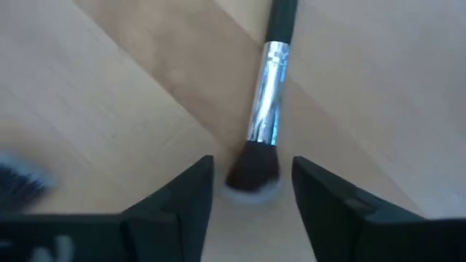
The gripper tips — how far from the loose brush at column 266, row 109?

3cm

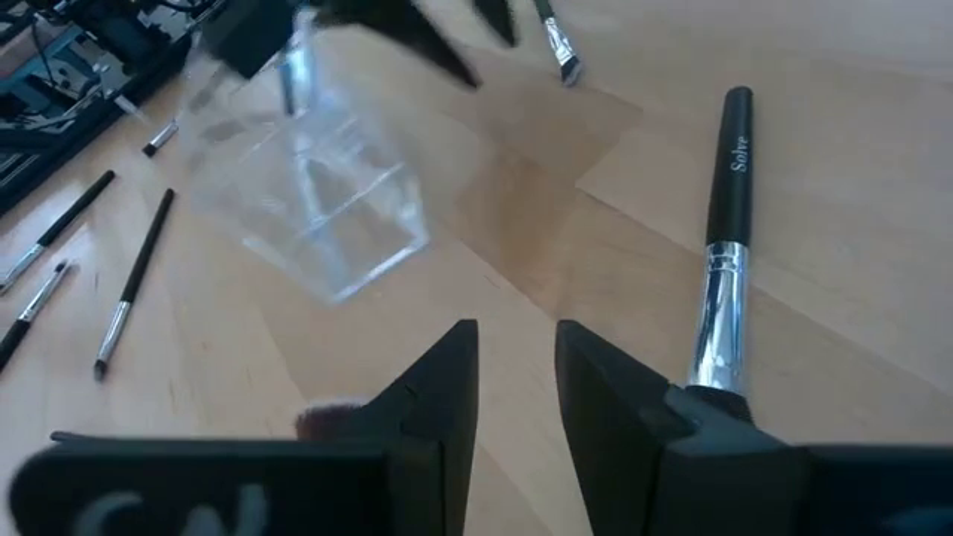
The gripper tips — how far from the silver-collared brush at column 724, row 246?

8cm

